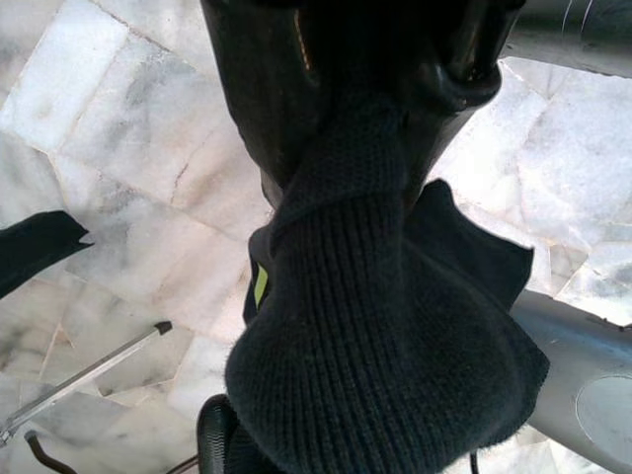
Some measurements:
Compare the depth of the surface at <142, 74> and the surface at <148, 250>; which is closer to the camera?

surface at <142, 74>

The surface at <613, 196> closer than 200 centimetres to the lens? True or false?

true

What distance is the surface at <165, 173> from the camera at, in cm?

82.0

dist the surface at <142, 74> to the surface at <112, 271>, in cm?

44.2

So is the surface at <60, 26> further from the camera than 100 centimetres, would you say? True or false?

false

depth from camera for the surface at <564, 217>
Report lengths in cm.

89.4

